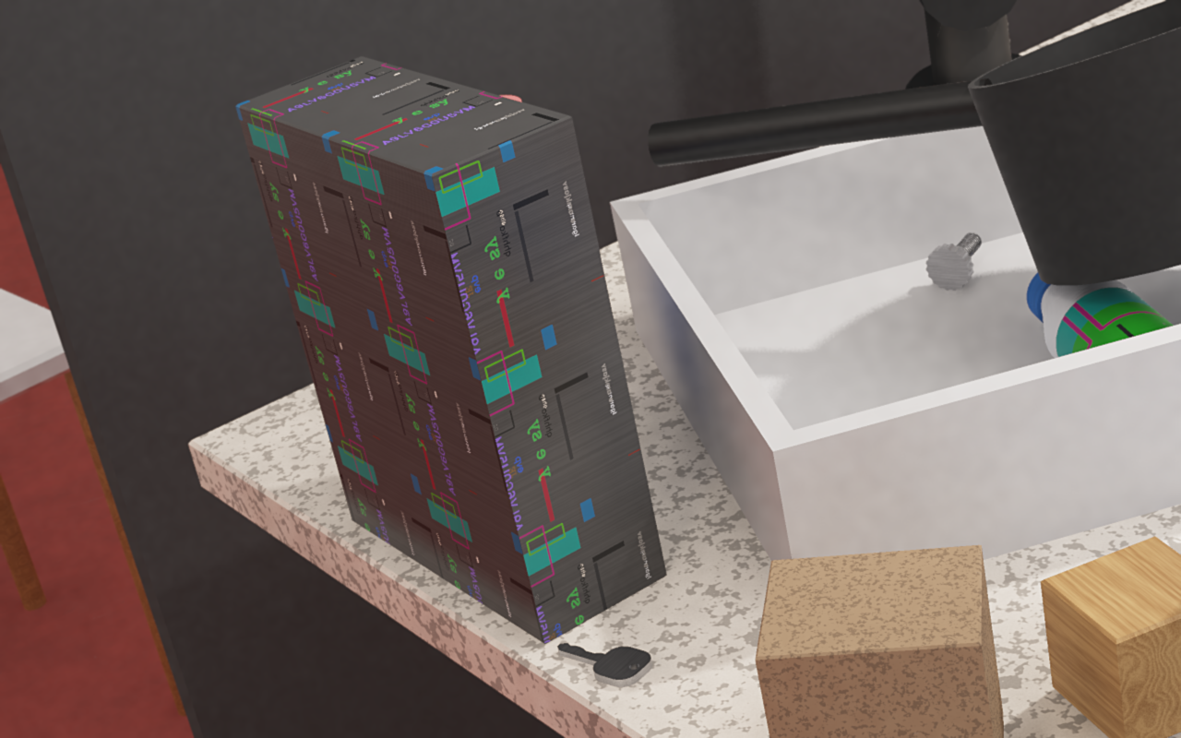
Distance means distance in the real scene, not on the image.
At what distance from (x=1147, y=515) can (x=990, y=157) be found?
29.8 cm

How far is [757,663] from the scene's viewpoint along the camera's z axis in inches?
27.40

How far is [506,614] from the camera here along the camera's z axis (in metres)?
0.88

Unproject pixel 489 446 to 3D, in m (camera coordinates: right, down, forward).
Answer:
(-0.040, 0.030, 0.828)

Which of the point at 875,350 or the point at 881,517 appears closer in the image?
the point at 881,517

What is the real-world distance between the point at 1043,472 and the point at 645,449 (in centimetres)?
21.8

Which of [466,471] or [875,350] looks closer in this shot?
[466,471]

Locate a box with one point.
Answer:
[459,335]

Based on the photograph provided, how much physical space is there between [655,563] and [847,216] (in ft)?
0.95

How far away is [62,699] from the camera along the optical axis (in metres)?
2.37

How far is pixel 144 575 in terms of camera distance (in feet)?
4.09

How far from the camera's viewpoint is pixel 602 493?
0.86m

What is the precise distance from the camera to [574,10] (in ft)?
4.29

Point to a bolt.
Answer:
[953,262]

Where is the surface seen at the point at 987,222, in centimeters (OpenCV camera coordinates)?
(21.2, -7.8, 112.1)

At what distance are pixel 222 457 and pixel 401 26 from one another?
0.31 metres

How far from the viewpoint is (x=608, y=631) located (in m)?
0.86

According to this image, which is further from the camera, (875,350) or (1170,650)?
(875,350)

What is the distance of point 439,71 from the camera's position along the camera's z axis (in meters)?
1.26
